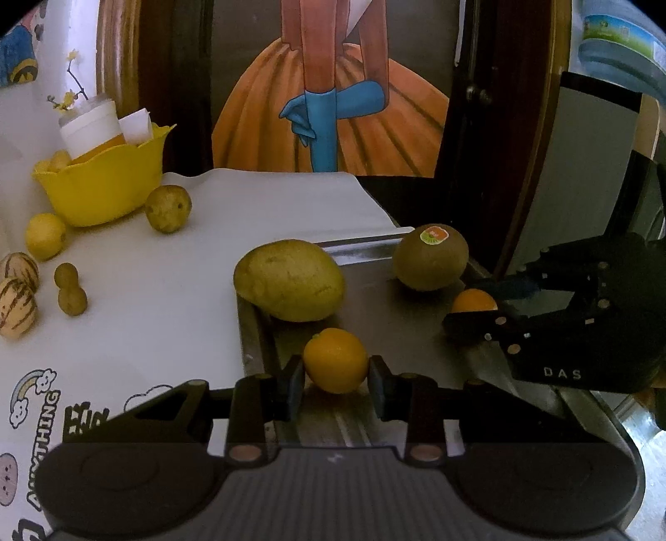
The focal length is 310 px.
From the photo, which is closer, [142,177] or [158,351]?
[158,351]

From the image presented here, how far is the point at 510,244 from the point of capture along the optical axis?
0.732 m

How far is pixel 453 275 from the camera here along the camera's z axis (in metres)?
0.225

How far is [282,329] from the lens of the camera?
0.203 metres

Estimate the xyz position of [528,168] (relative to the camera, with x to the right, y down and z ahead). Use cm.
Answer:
(47.5, -29.7, 61.4)

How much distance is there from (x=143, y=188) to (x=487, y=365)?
40.9 cm

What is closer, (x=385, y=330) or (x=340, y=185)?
(x=385, y=330)

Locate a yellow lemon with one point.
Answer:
[45,235]

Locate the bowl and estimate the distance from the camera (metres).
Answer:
[104, 183], 0.261 metres

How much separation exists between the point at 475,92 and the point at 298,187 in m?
0.635

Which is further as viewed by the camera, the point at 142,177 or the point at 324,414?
the point at 142,177

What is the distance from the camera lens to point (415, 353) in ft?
0.636

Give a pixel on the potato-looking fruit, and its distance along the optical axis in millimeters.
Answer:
[289, 280], 179 millimeters

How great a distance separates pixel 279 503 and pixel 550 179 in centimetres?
78.7

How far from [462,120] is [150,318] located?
2.853 feet

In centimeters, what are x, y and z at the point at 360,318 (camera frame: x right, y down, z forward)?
(1.8, 2.1, 21.8)

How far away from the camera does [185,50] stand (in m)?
0.455

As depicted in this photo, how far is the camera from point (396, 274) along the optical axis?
0.784ft

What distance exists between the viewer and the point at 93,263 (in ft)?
0.810

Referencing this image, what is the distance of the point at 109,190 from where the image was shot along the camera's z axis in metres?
0.272
